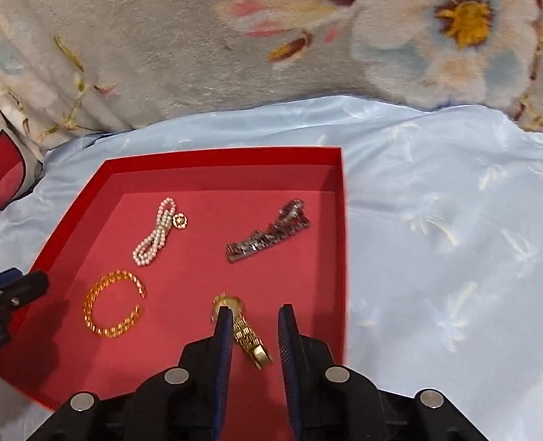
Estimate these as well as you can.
If you measured straight from the spot at pixel x=68, y=55 to the spot at pixel x=104, y=257 with a ruler, what would you get, in cm? Just the number. -> 29
How far from the spot at pixel x=406, y=242 is the spot at pixel x=112, y=146, in cm? Just the number. -> 38
Which object, the spot at pixel x=18, y=227 or the spot at pixel x=406, y=242, has more distance to the camera? -> spot at pixel x=18, y=227
What is the Euclidean distance between the spot at pixel x=18, y=227 and the spot at pixel x=391, y=252, in cm? Just the number. -> 44
Tell me which of the spot at pixel x=112, y=146 and the spot at pixel x=297, y=7 sits nearer to the lens. -> spot at pixel x=297, y=7
How far into the scene is the spot at pixel x=391, y=252, counting from the camera, in cm? Just the number. -> 23
What's the distance from my viewpoint to the spot at pixel x=68, y=55, in cm? Just the number. -> 31
